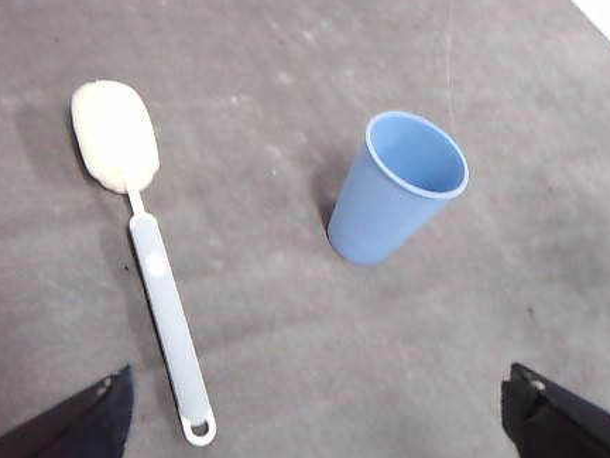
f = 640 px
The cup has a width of 72 mm.
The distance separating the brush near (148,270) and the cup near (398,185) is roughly 177 mm.
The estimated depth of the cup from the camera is 428 mm.
